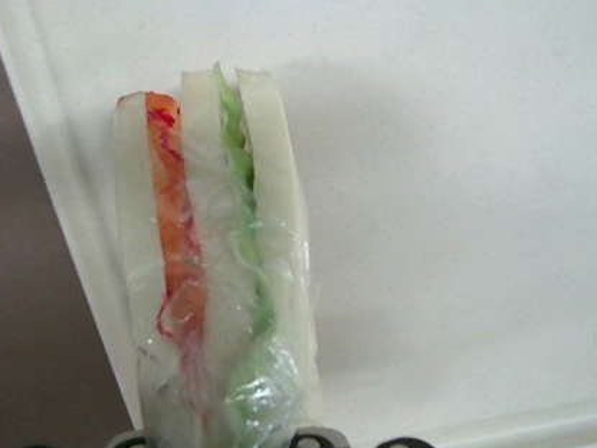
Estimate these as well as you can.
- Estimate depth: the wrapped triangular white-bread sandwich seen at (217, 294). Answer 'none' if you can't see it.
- 13.2cm
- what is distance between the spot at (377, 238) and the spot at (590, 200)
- 9.2cm
